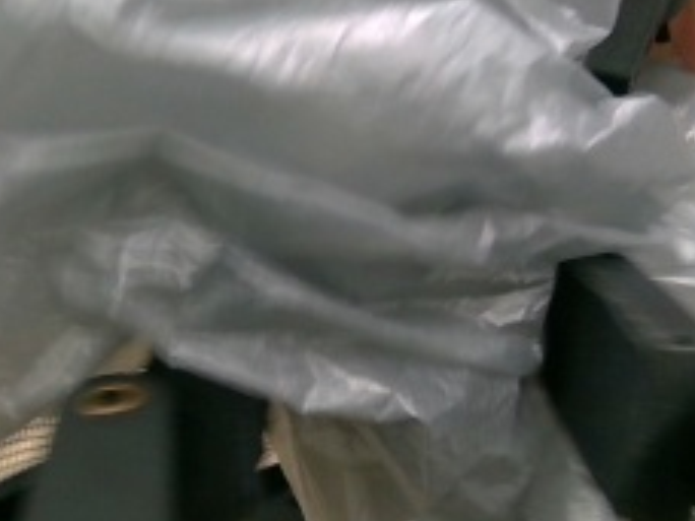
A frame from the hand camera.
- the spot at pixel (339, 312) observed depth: 79 mm
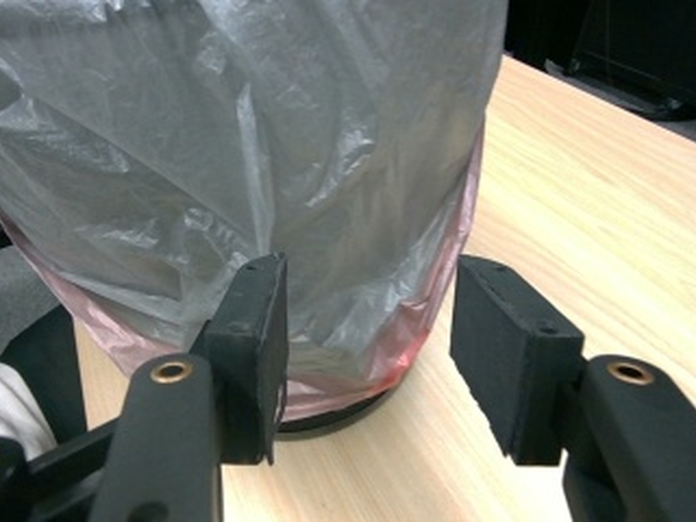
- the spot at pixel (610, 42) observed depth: 1611 mm
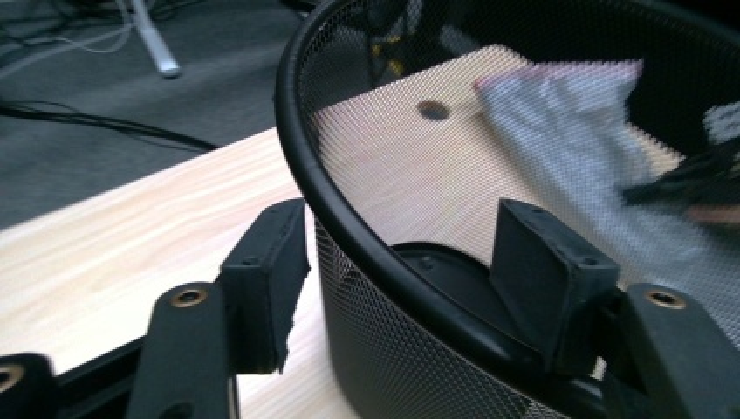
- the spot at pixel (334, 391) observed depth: 316 mm
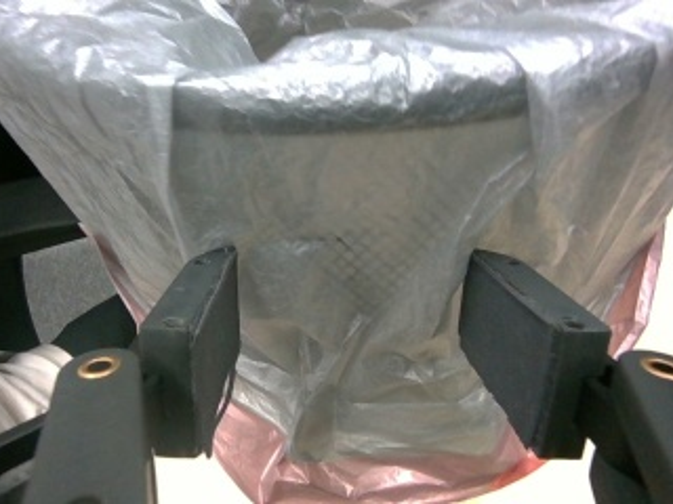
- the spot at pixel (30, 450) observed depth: 64 mm
